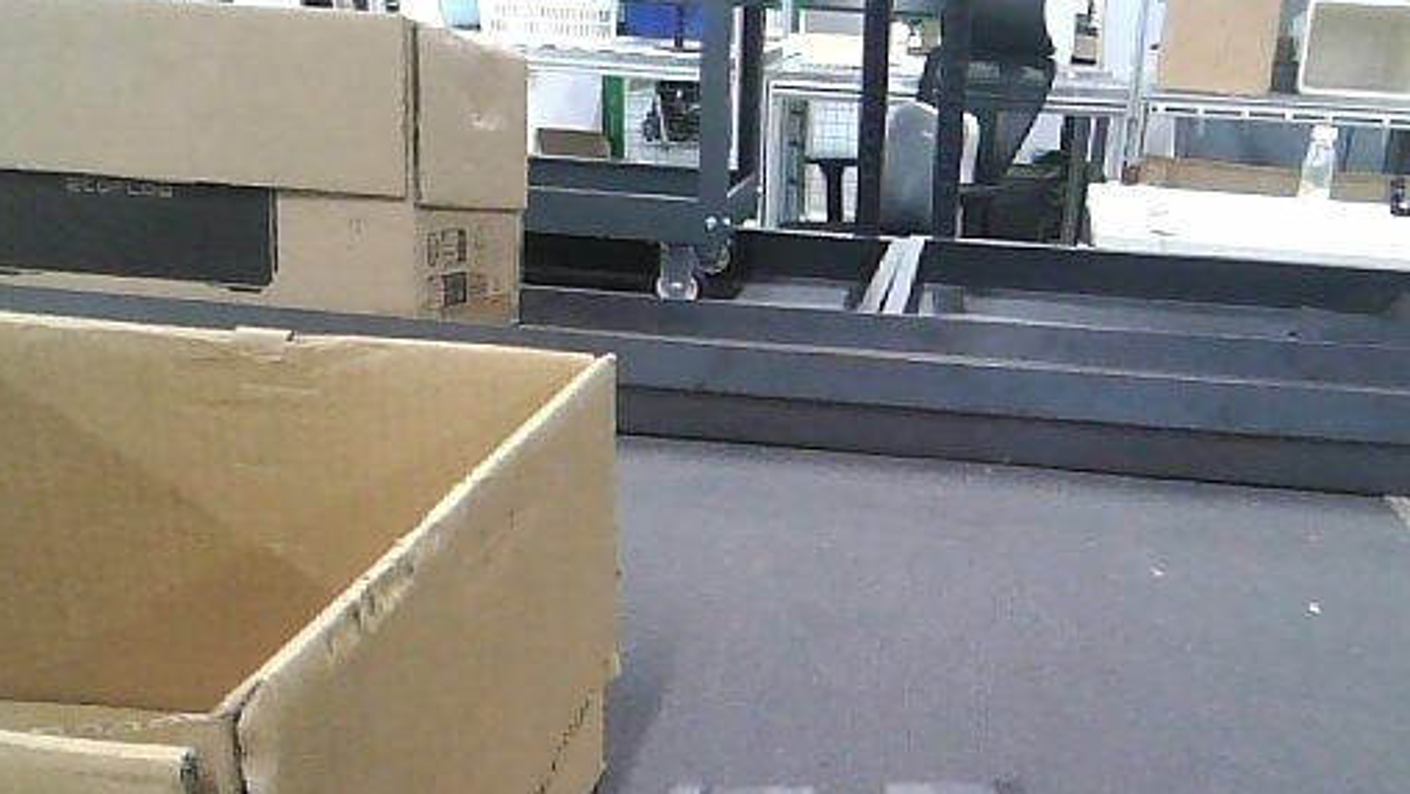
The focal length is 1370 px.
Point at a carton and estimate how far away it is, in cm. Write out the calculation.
Location: (326, 162)
Edge pixels: (223, 298), (243, 10)
Apparent span = sqrt((243 - 223)^2 + (298 - 10)^2) = 289 px
Real span ≈ 21.5 cm
Distance = focal length * real span / apparent span = 1370 * 21.5 / 289 = 101.9 cm
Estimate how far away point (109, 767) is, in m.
0.276
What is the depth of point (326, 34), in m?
1.012
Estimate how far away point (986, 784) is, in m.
0.629
